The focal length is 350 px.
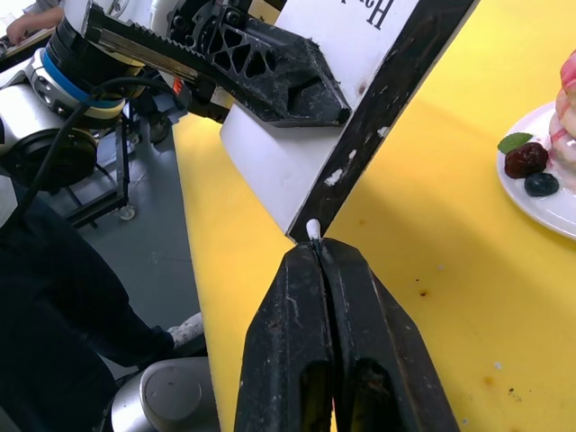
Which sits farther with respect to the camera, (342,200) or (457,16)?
(342,200)

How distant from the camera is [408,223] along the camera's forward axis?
0.201m

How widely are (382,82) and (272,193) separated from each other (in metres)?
0.048

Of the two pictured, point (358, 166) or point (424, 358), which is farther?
point (358, 166)

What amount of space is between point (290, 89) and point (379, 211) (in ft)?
0.419

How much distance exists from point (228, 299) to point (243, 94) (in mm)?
138

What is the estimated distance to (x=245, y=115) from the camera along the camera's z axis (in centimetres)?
13.0

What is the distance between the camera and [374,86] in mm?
90

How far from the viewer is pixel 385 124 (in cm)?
9.5

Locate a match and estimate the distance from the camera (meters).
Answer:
(312, 229), 0.101 meters

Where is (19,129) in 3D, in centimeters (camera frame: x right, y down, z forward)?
(-18.5, -6.0, 23.9)

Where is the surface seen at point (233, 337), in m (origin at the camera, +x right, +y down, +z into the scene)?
(-0.031, 0.068, 0.199)

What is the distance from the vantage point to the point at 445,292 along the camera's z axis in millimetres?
169

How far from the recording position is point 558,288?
0.154m

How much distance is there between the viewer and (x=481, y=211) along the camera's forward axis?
0.631ft

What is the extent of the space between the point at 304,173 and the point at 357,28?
0.042m

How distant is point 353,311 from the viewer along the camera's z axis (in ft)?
0.210

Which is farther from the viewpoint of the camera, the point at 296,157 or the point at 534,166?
the point at 534,166
